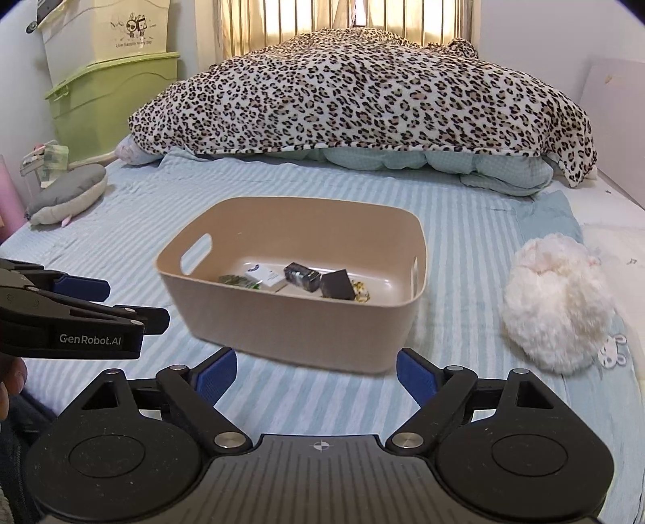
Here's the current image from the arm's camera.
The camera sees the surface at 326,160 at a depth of 33 in.
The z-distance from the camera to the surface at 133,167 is 37 in.
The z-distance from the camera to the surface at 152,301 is 16 in.
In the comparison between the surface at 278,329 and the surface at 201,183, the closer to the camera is the surface at 278,329.
